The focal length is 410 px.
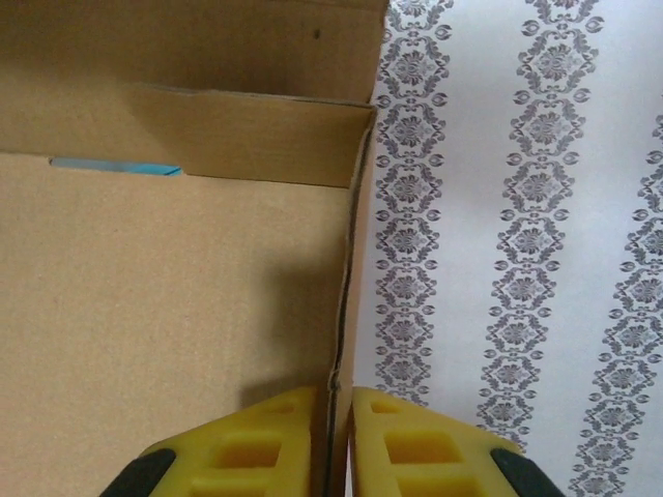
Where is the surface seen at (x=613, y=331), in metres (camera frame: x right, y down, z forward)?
(0.333, 0.093, 0.475)

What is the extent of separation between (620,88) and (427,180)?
7.75 inches

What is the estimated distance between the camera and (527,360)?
0.502 m

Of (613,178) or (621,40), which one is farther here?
(613,178)

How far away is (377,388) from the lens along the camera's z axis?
54.2 cm

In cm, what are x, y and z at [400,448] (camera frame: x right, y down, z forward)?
(1.2, 3.4, 7.1)

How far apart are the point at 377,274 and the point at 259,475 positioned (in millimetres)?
426

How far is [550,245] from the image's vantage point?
447 millimetres

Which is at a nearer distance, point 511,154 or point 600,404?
point 511,154

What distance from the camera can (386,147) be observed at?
42.6cm

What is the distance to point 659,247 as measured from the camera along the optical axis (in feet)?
1.425

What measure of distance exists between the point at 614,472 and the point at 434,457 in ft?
2.155

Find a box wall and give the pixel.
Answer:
(155, 290)

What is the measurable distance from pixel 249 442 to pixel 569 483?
0.670 metres

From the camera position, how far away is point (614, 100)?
0.388 m

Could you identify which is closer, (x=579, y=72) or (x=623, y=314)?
(x=579, y=72)

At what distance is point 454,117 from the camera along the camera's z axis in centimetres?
40.9

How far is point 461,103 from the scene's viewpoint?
0.403 m
